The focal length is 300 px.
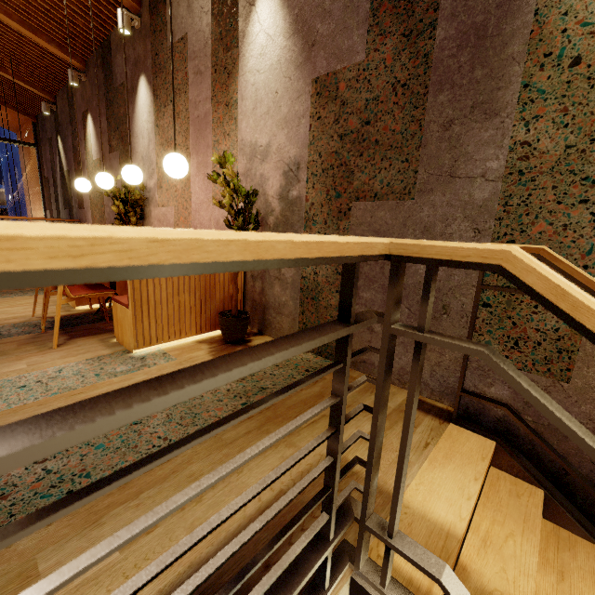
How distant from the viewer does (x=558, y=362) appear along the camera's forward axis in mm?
1670

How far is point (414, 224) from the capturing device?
82.5 inches

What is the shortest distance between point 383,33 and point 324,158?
875 millimetres

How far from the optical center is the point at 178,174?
2.41 meters

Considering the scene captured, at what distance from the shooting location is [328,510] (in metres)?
0.90

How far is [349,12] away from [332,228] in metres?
1.56

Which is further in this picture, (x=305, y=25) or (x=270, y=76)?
(x=270, y=76)

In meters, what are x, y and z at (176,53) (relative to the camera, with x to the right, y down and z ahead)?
(-1.54, -3.10, 3.78)

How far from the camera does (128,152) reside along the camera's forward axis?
201 inches

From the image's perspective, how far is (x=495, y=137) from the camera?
1.73 meters

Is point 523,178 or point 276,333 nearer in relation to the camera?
point 523,178

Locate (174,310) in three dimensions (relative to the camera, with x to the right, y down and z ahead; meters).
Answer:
(-1.18, 0.13, 2.86)

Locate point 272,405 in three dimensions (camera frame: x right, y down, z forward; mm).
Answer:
(-165, 725, 1991)

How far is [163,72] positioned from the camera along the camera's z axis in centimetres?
404

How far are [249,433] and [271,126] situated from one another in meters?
2.69

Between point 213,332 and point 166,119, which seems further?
point 166,119

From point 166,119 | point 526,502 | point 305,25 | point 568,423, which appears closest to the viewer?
point 568,423

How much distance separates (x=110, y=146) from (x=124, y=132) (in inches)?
29.2

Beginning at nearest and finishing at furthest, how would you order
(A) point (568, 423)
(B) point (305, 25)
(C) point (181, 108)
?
(A) point (568, 423), (B) point (305, 25), (C) point (181, 108)

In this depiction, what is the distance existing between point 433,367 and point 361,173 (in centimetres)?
156

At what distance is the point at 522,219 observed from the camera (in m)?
1.69

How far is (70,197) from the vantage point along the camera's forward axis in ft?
25.9

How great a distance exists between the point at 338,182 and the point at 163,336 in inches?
83.2
